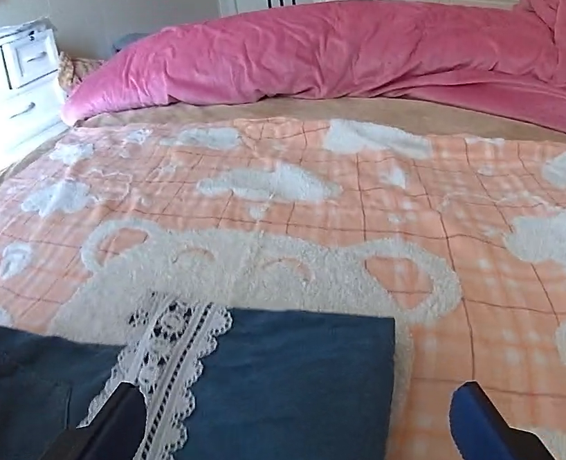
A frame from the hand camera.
Of point (x=285, y=234) and the crumpled pink duvet located at (x=433, y=50), is the latter farther from the camera? Return JSON.

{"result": true}

Estimate, in the real 3D scene, the distance from the orange-and-white checked fleece blanket located at (x=535, y=322) to point (x=398, y=260). I need it in m. Return JSON.

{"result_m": 0.125}

